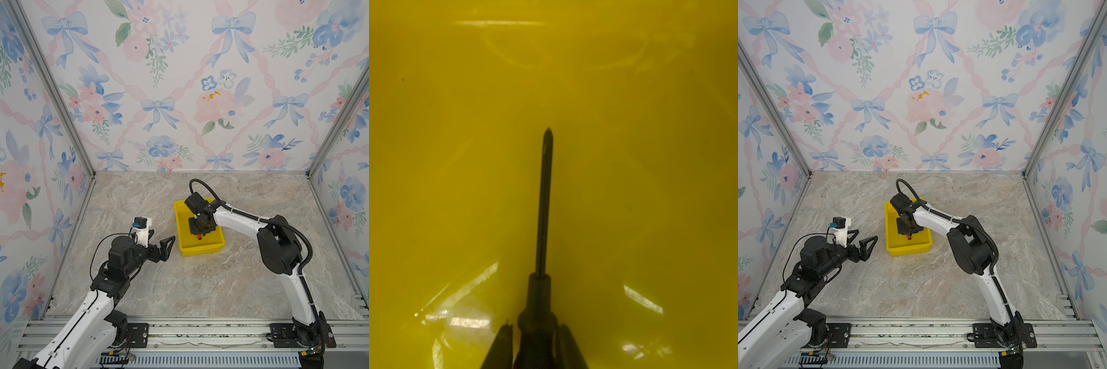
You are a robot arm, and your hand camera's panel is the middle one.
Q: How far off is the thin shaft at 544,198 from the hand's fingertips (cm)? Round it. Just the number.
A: 5
